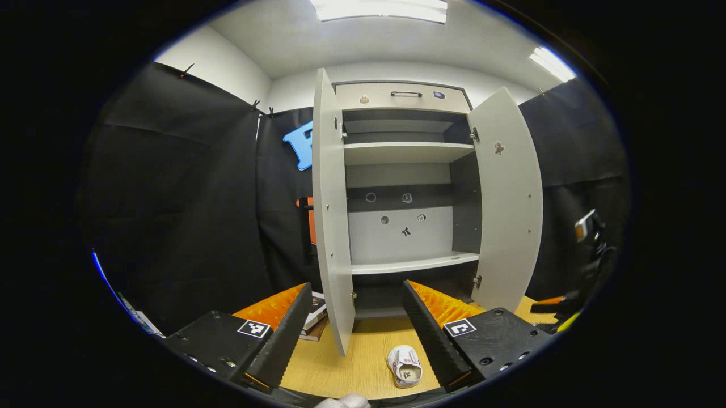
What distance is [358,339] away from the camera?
48.4cm

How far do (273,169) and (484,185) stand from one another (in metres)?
1.088

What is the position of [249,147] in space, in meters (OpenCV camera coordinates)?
(-0.679, -0.399, 0.891)

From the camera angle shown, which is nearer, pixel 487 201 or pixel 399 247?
pixel 487 201

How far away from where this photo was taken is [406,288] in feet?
0.455

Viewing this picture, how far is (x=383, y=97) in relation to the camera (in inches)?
20.01

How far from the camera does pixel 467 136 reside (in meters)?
0.537

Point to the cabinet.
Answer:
[405, 263]

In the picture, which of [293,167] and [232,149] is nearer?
[232,149]

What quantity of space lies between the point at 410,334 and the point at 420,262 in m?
0.326

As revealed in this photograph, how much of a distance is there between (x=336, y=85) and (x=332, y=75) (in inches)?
55.91

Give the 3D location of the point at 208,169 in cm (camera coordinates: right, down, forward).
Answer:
(-74.3, -19.8, 62.7)

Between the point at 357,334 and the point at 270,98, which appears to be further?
the point at 270,98

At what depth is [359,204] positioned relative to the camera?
0.765 meters

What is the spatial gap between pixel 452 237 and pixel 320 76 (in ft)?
2.761

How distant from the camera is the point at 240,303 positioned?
0.683m

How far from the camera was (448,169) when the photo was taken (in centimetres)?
76.0

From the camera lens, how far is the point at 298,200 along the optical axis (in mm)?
1017
